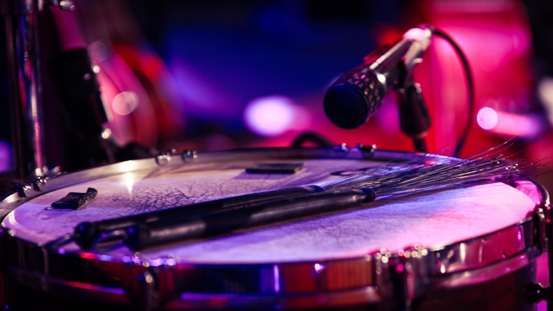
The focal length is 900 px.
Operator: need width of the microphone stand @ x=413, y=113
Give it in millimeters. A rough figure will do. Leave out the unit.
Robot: 32
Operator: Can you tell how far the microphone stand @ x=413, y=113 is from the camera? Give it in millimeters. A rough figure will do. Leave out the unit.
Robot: 991
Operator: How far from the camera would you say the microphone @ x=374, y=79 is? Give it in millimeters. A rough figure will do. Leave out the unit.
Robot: 879
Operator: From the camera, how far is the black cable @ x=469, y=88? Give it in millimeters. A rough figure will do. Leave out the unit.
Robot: 1054
